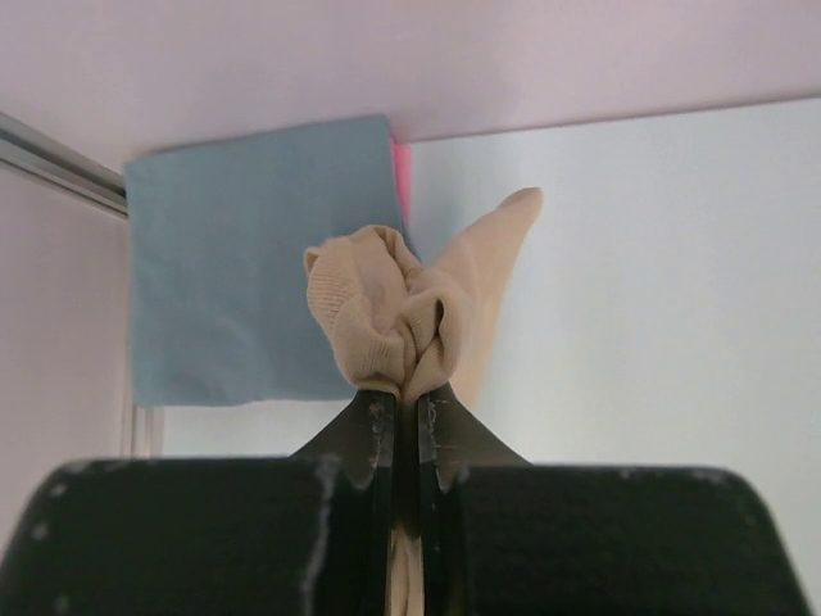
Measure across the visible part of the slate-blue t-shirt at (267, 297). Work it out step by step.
Actual size ≈ 22.3 cm
Endpoints: (259, 134), (273, 399)
Size in pixels = √((273 - 259)² + (399 - 134)²) = 265 px
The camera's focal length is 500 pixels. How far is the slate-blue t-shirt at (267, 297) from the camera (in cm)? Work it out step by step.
Depth = focal length · actual size / size in pixels = 500 · 22.3 / 265 = 42.1 cm
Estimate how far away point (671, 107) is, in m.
0.406
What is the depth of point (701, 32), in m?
0.319
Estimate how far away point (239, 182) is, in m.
0.424
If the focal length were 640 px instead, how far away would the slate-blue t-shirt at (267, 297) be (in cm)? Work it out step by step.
Depth = focal length · actual size / size in pixels = 640 · 22.3 / 265 = 53.9 cm
